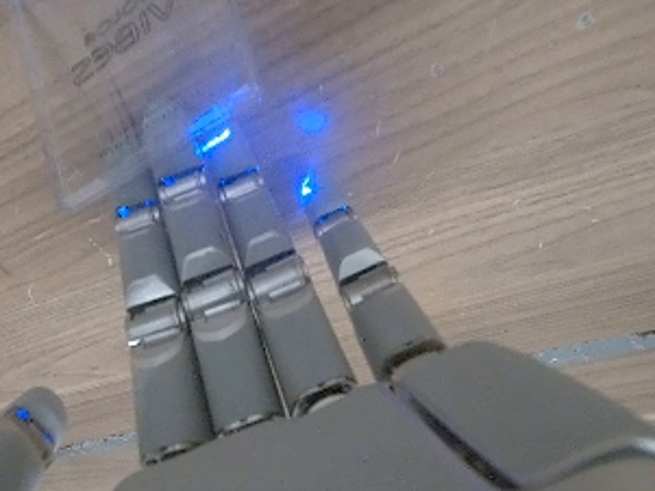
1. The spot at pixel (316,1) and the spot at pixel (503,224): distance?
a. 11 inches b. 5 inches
b.
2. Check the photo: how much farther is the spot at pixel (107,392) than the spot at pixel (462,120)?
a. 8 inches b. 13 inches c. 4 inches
c.
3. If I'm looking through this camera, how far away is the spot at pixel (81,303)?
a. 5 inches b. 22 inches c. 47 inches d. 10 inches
d.
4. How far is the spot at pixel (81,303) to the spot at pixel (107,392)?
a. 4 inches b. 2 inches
a.
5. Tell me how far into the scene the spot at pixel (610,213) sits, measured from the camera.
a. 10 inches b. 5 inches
a.
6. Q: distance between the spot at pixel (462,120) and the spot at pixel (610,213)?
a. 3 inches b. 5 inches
a.
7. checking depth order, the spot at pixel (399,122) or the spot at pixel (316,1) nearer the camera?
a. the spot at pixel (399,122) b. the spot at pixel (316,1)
b.
